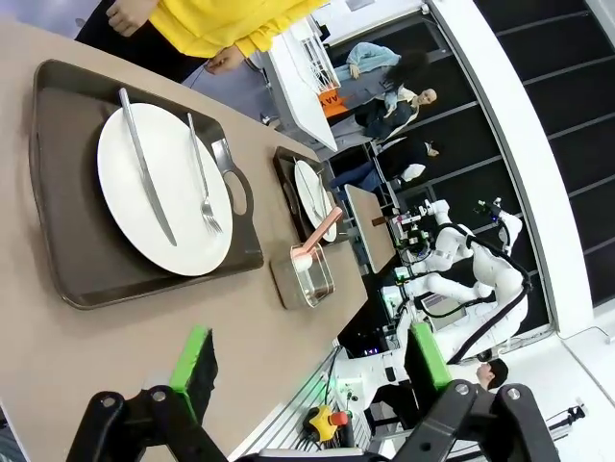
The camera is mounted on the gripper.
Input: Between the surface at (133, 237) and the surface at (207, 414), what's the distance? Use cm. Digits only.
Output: 23.3
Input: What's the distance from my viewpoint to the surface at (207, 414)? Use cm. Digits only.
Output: 38.6
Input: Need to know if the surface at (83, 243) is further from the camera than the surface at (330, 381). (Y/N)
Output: N
